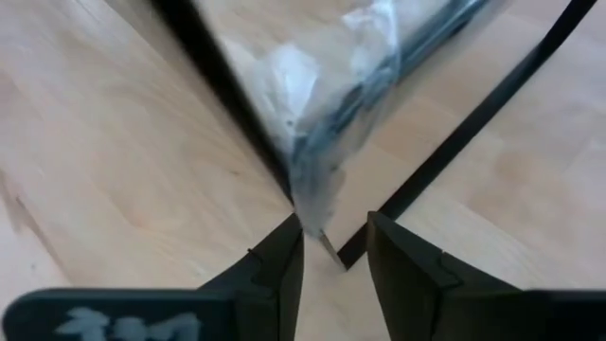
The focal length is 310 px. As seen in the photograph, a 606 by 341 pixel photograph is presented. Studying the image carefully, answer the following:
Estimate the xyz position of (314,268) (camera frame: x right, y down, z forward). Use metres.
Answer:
(0.006, 0.056, 0.176)

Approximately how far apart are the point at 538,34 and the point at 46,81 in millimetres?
379

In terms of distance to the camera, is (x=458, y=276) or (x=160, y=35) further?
(x=160, y=35)

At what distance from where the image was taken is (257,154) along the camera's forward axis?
20.5 centimetres

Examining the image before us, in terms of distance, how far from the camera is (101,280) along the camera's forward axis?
0.658ft

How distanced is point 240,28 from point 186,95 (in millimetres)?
68

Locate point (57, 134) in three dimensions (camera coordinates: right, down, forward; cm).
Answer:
(-20.2, -3.1, 24.6)

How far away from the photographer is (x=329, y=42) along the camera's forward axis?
217 millimetres

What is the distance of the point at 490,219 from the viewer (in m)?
0.165

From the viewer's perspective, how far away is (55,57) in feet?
0.883

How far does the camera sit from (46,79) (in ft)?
0.863

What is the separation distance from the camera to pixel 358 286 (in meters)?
0.169

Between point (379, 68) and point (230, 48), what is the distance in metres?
0.115

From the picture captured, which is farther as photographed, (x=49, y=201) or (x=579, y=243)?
(x=49, y=201)

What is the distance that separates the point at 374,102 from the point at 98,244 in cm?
21.0

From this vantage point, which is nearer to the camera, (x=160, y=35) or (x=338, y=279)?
(x=338, y=279)

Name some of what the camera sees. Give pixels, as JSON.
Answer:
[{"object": "plastic-wrapped black leg", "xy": [316, 189]}]

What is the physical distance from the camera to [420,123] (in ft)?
0.618
